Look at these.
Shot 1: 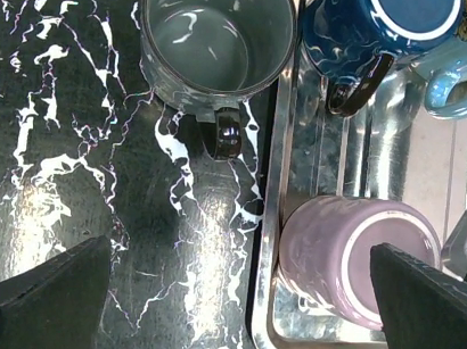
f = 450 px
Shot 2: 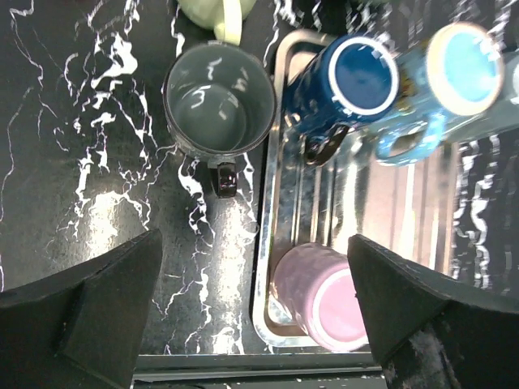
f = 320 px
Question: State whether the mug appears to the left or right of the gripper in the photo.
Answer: Right

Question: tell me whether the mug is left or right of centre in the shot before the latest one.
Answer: Right

